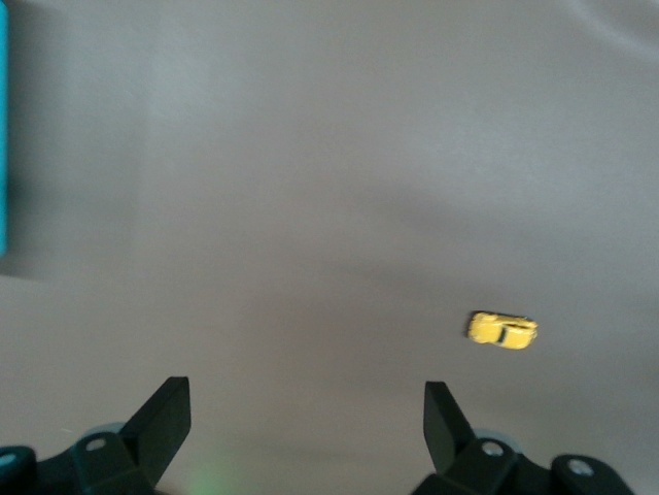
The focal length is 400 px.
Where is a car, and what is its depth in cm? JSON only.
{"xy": [505, 330], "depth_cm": 60.0}
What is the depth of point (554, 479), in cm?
9.7
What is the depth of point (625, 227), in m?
0.608
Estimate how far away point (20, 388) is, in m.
0.571
